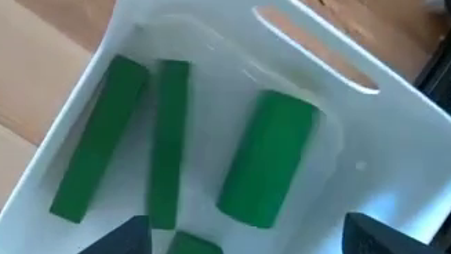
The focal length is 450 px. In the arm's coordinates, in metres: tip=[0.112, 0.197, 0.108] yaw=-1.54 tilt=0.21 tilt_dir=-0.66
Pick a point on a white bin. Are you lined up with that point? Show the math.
White bin: at (215, 238)
Going straight down, the gripper lands at: (199, 146)
Gap right in the image ≈ 0.007 m
Gap up in the image ≈ -0.049 m
Image right, in the arm's axes = (cos(yaw), sin(yaw)) = (cos(-1.54), sin(-1.54)) = (0.031, -1.000)
Image up, in the arm's axes = (-sin(yaw), cos(yaw)) = (1.000, 0.031)
Move = gap right * image right + gap up * image up = 0.007 * (0.031, -1.000) + (-0.049) * (1.000, 0.031) = (-0.049, -0.009) m
New position = tip + move = (0.112, 0.197) + (-0.049, -0.009) = (0.063, 0.188) m
Length of the move = sqrt((-0.049)^2 + (-0.009)^2) = 0.050 m
Lined up (within 0.02 m)? 0.050 >= 0.02, so no
